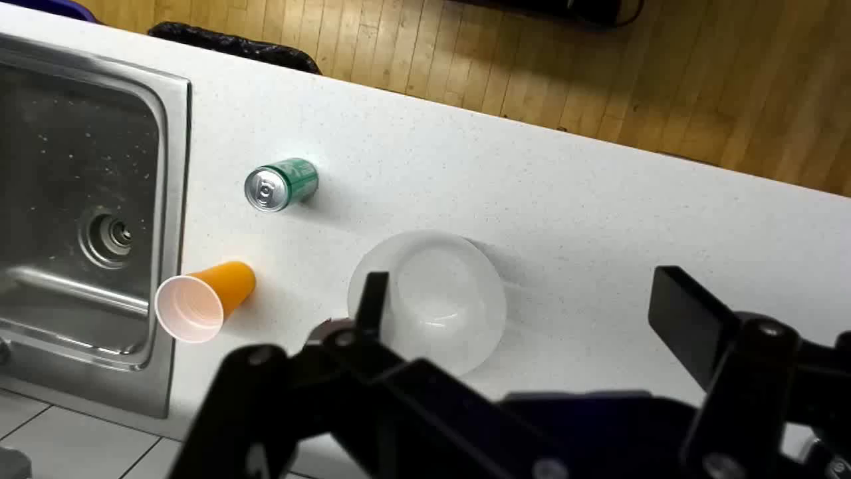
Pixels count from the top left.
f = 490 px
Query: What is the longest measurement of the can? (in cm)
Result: Maybe 9.9cm.
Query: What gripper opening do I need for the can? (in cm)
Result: It measures about 5.3cm.
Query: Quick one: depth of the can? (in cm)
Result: It's 56.8cm away.
